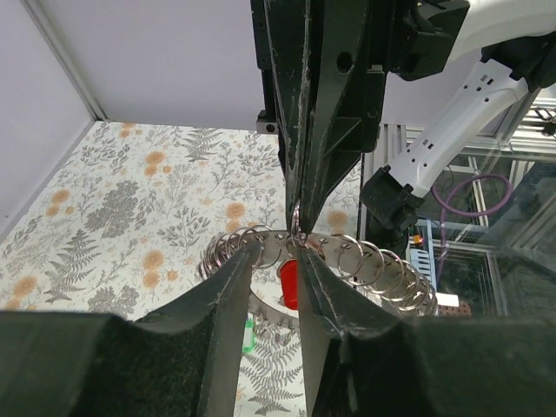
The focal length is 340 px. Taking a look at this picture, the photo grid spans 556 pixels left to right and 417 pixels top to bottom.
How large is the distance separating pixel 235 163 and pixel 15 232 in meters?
0.48

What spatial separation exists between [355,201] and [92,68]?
0.72 meters

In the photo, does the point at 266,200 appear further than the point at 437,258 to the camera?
Yes

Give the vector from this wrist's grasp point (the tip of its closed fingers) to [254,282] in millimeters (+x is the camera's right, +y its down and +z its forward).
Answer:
(-40, 102, 437)

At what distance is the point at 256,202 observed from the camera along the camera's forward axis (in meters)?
0.69

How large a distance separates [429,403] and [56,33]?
99.8cm

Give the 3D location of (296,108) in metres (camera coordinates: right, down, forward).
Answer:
(0.008, -0.049, 0.159)

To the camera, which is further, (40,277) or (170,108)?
(170,108)

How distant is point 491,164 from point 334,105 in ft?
2.52

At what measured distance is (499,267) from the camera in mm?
1069

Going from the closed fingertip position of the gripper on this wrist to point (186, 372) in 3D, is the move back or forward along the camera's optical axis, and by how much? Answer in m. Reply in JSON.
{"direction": "back", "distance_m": 0.095}

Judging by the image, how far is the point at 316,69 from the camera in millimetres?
159

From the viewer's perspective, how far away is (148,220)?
68.5 cm

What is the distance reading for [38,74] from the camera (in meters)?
0.76

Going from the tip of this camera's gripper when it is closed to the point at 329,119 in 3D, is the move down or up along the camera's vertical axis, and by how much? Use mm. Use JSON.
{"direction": "up", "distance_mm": 61}

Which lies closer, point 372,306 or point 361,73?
point 372,306

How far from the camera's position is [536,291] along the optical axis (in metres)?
0.95

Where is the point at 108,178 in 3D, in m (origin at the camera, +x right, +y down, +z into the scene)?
(-0.393, -0.079, 0.767)

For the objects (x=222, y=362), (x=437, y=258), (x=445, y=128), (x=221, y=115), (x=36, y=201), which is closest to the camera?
(x=222, y=362)

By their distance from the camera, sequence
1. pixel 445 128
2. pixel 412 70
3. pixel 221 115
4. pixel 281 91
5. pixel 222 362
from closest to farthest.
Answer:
pixel 222 362 < pixel 281 91 < pixel 412 70 < pixel 445 128 < pixel 221 115

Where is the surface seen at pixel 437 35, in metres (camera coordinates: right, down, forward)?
(0.121, -0.137, 0.257)

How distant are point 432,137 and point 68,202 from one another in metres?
0.73

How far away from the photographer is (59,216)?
27.93 inches

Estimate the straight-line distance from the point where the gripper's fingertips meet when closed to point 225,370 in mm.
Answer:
72

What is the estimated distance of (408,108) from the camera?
0.77 m

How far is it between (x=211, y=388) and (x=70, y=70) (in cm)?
99.0

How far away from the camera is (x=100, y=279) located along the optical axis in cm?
61.2
